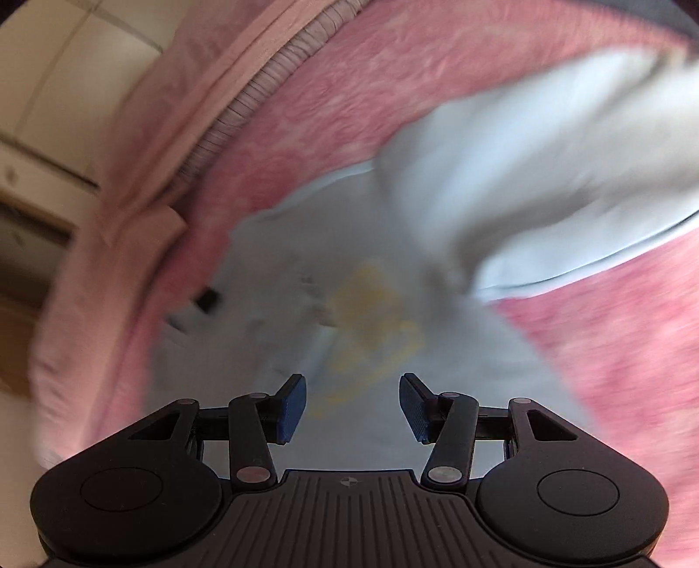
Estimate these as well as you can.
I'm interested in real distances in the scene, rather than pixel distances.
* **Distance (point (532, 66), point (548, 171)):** 6 inches.
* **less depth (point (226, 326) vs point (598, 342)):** Point (598, 342).
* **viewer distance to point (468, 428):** 3 inches.
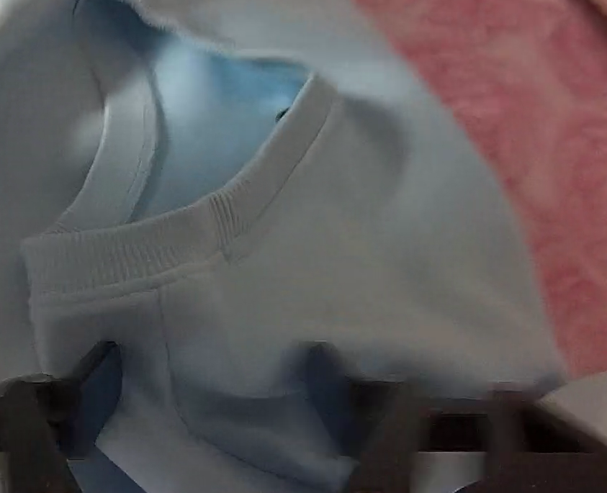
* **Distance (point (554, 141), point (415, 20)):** 5 inches.
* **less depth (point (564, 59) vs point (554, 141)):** Point (554, 141).
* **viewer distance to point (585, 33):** 17 inches.
